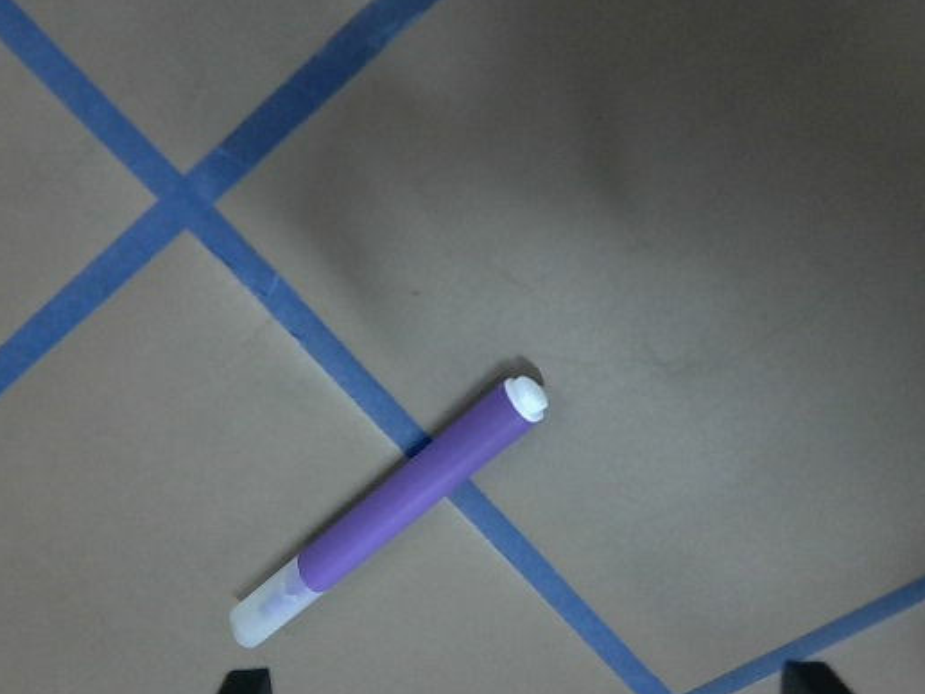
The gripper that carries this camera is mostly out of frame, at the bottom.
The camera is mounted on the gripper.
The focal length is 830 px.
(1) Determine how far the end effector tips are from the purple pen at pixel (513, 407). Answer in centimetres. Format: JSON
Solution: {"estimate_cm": 8.0}
